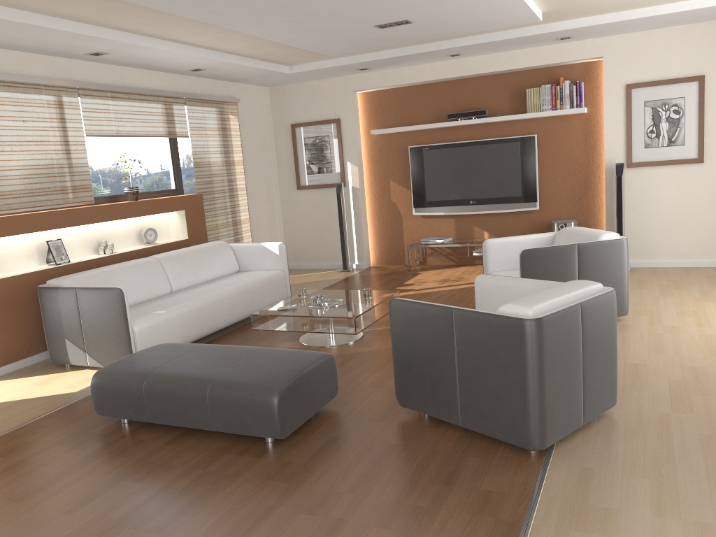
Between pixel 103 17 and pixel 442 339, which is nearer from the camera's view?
pixel 442 339

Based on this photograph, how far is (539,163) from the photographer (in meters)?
7.40

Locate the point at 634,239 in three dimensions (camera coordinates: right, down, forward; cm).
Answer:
(307, -32, 689)

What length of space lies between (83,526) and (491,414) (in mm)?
1835

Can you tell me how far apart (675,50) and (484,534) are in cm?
594

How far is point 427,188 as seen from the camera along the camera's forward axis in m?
7.93

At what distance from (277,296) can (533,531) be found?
13.9ft

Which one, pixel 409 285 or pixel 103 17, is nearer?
pixel 103 17

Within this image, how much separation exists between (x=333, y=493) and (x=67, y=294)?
2937 mm

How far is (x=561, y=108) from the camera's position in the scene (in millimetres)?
7021

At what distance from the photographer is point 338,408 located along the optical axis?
141 inches

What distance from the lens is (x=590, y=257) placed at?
4.69 m

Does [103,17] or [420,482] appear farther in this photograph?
[103,17]

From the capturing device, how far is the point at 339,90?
8.02 meters

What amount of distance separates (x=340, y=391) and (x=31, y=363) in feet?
9.16

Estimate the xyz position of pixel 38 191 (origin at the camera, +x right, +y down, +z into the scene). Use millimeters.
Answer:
(-2678, -648, 5202)

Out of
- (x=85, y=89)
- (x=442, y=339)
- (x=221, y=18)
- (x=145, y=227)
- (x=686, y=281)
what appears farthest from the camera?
(x=145, y=227)

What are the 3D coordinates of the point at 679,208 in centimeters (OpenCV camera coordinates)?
(345, -64, 665)

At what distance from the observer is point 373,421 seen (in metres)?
3.35

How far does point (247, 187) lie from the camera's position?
313 inches

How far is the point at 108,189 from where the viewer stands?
621cm

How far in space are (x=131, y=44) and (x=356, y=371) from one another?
10.9 ft

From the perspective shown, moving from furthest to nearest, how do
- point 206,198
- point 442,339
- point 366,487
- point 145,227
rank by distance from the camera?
point 206,198 → point 145,227 → point 442,339 → point 366,487
